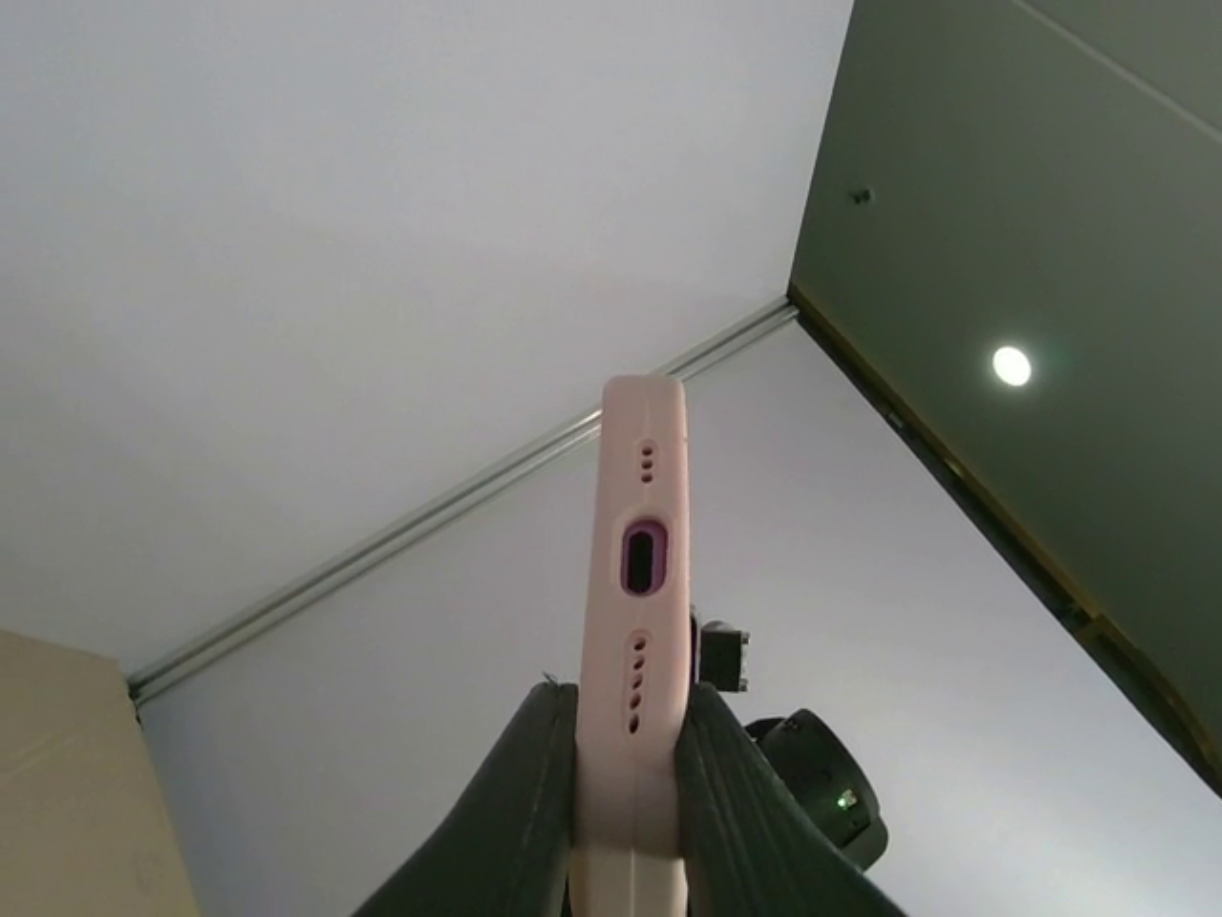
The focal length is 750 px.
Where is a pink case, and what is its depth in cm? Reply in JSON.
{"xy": [625, 870], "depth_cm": 7.8}
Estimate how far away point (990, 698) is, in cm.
83.3
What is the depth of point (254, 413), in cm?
64.3
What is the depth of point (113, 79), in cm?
38.7
